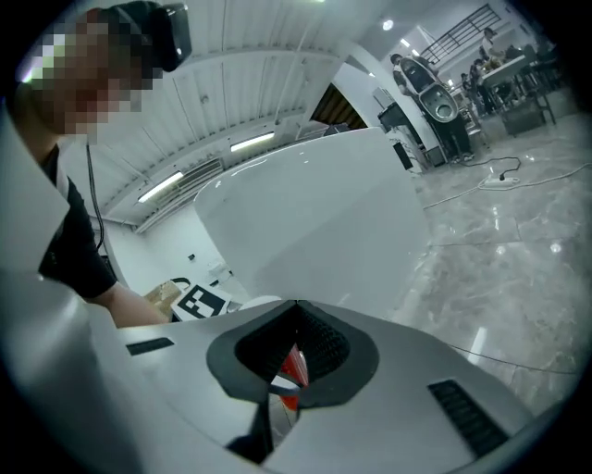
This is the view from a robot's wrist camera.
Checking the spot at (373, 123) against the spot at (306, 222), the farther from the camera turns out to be the spot at (373, 123).
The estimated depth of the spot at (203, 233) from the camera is three hundred sixty-four centimetres.
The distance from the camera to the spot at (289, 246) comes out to twenty-nine centimetres.
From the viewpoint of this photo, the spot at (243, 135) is three hundred centimetres away.
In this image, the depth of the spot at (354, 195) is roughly thirty-seven centimetres.
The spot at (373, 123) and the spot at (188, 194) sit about four hundred eighty-five centimetres from each other.
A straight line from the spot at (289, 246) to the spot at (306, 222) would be seven centimetres long.
